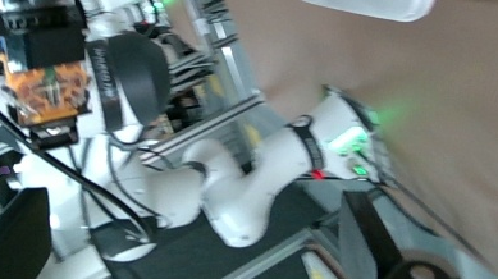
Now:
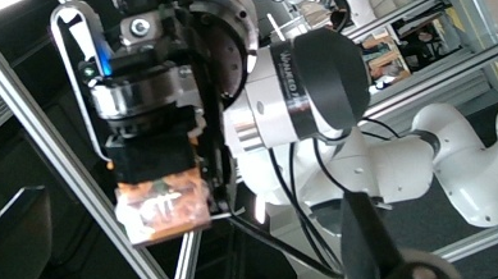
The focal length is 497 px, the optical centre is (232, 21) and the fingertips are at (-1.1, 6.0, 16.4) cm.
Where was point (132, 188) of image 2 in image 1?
[27, 74]
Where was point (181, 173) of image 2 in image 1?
[70, 65]
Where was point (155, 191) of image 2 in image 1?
[46, 79]
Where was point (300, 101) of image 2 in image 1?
[112, 92]
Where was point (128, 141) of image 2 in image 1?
[23, 32]
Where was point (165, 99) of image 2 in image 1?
[59, 1]
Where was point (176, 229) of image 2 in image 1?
[60, 114]
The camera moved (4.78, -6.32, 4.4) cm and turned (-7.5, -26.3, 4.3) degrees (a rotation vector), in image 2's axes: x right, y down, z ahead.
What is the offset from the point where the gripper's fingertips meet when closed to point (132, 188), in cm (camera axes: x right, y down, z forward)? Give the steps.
Same point in image 1: (27, 74)
Lens distortion: small
Corrected for the turn = (27, 74) rotated by (7.5, 26.3, -4.3) degrees = (268, 12)
Shift in y = 12 − 188 = -176 px
Pixels from centre = 12 − 21 = -9 px
Depth = (focal length × move down − pixels from centre × move ahead) / shift = (497 × (-6.32) − (-9) × 4.4) / (-176) = (-3141.04 − (-39.6)) / (-176) = -3101.44 / (-176) = 17.6 cm
Right of the camera = (x − centre x) × depth / focal length = (132 − 232) × 17.6 / 497 = -3.5 cm
Down from the camera = (y − centre y) × depth / focal length = (188 − 21) × 17.6 / 497 = 5.9 cm
From the fingertips = (right, down, depth) − fingertips = (-3.5, 5.9, 17.6) − (-1.1, 6.0, 16.4) = (-2.4, -0.1, 1.2) cm
If I closed now, would that point be between the fingertips? maybe
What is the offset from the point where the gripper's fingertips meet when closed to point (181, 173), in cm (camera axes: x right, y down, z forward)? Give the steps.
Same point in image 1: (70, 65)
Lens distortion: small
Corrected for the turn = (70, 65) rotated by (7.5, 26.3, -4.3) degrees = (305, 1)
Shift in y = 1 − 173 = -172 px
Pixels from centre = 1 − 21 = -20 px
Depth = (focal length × move down − pixels from centre × move ahead) / shift = (497 × (-6.32) − (-20) × 4.4) / (-172) = (-3141.04 − (-88)) / (-172) = -3053.04 / (-172) = 17.8 cm
Right of the camera = (x − centre x) × depth / focal length = (181 − 232) × 17.8 / 497 = -1.8 cm
Down from the camera = (y − centre y) × depth / focal length = (173 − 21) × 17.8 / 497 = 5.4 cm
From the fingertips = (right, down, depth) − fingertips = (-1.8, 5.4, 17.8) − (-1.1, 6.0, 16.4) = (-0.7, -0.6, 1.4) cm
If I closed now, would that point be between the fingertips? maybe
